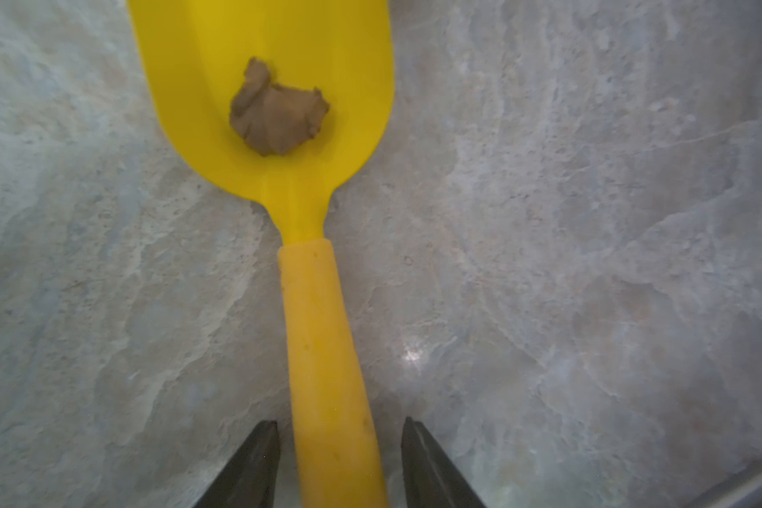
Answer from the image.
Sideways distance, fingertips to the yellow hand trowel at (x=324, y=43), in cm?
0.5 centimetres to the left
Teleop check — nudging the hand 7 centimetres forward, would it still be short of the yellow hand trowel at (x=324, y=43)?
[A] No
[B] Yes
[A]
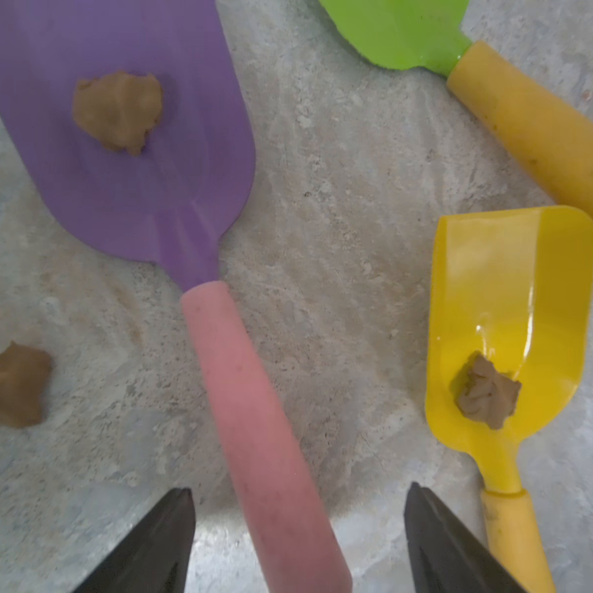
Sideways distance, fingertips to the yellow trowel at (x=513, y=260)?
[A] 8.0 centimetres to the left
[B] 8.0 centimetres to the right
[B]
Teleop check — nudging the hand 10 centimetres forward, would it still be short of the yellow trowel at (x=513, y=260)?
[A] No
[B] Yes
[A]
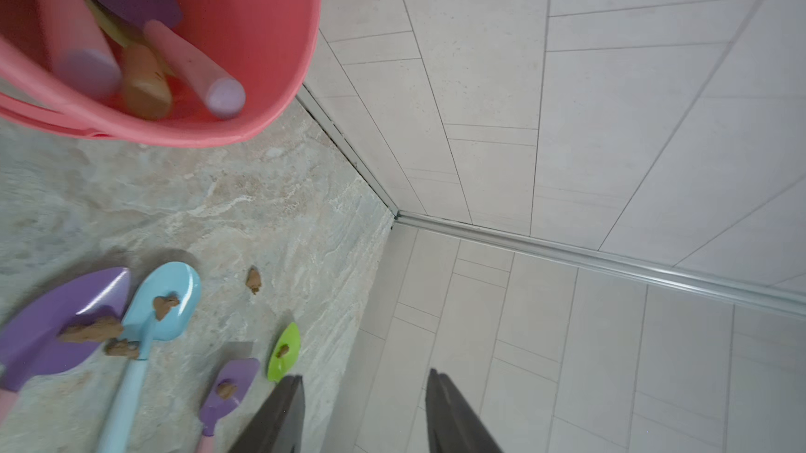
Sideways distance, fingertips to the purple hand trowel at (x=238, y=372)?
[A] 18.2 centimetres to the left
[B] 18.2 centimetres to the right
[A]
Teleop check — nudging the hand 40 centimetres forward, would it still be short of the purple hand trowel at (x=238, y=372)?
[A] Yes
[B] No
[B]
